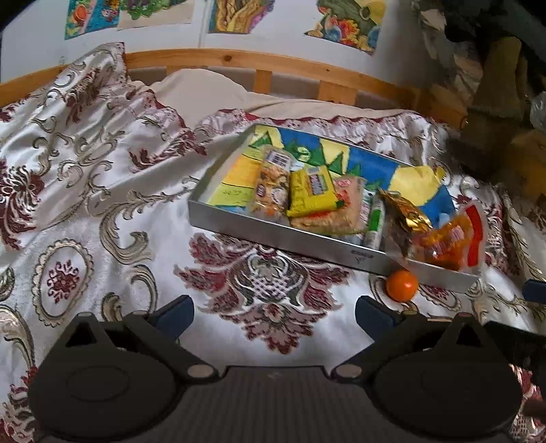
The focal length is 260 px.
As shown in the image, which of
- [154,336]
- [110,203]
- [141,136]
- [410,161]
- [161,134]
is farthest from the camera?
[410,161]

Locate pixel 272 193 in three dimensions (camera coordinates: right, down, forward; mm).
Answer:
(-4, -47, 267)

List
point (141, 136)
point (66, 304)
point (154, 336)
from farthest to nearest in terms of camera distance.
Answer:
point (141, 136) → point (66, 304) → point (154, 336)

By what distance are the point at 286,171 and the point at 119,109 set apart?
0.414 metres

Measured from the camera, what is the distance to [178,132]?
1.632ft

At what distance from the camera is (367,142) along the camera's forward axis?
0.533m

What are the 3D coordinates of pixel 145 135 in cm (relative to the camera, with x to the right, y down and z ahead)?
(-24.1, -18.7, 39.7)

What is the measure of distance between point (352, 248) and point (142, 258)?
20.6 centimetres

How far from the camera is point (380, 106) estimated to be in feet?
2.251

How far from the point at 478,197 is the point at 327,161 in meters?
0.318

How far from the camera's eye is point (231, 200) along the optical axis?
1.015 ft

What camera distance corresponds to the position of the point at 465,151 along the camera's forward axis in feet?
1.263

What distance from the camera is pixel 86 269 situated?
0.594 ft

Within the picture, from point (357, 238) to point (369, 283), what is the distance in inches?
2.17

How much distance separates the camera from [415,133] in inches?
19.87

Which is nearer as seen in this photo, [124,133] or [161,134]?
[124,133]

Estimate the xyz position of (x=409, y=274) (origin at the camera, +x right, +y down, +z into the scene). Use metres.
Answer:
(0.138, 0.039, 0.233)

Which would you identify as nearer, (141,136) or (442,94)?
(141,136)

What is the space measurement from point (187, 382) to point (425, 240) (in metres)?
0.284

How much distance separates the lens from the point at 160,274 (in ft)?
0.713

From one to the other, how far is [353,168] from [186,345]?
1.223 ft

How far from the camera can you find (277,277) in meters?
0.245

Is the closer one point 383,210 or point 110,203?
point 110,203
